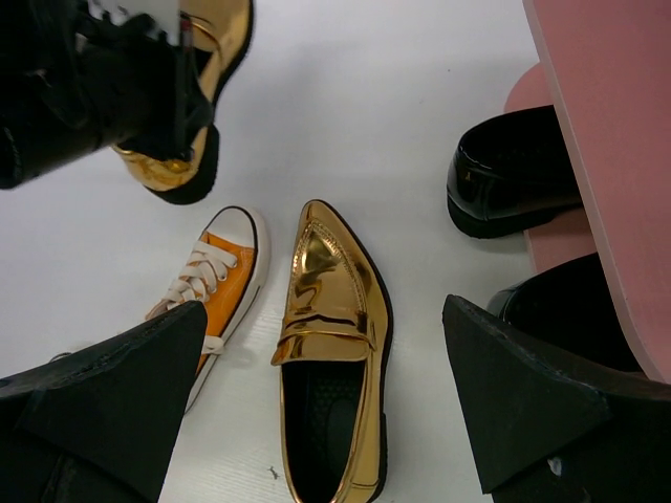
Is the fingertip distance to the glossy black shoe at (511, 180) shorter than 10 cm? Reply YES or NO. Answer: NO.
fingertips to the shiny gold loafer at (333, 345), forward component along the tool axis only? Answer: About 8.0 cm.
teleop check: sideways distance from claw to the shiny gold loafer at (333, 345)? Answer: Right by 0.3 cm.
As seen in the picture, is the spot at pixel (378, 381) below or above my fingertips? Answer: Below.
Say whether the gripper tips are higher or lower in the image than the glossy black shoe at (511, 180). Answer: Lower.
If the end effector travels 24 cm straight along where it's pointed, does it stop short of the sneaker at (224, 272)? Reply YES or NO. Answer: NO.
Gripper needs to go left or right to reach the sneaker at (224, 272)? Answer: Left.
